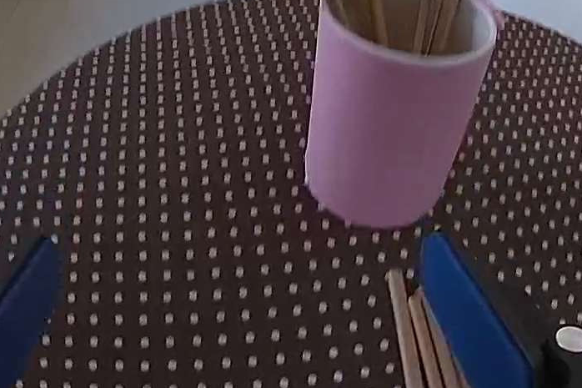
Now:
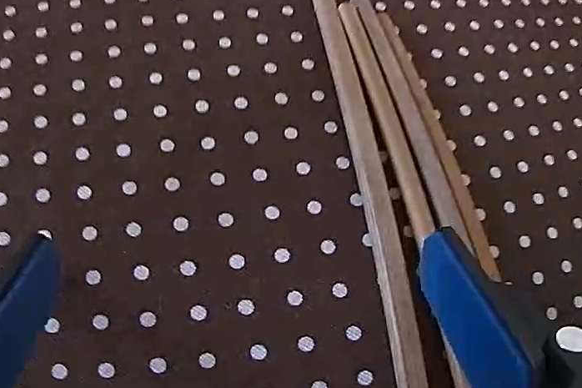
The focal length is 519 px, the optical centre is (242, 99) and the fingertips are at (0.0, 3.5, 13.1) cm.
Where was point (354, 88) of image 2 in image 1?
[415, 366]
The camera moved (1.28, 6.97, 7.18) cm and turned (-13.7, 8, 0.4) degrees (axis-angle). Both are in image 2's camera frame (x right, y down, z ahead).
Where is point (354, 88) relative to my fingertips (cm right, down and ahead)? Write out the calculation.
In image 1: (415, 366)
Lens distortion: too large to triangulate
Depth by eye ≈ 15.6 cm
Right of the camera = (x - centre x) × depth / focal length = (354 - 242) × 15.6 / 519 = 3.4 cm
Down from the camera = (y - centre y) × depth / focal length = (88 - 99) × 15.6 / 519 = -0.3 cm
From the fingertips = (right, down, depth) - fingertips = (3.4, -0.3, 15.6) - (0.0, 3.5, 13.1) = (3.4, -3.8, 2.5) cm
Between the fingers? no
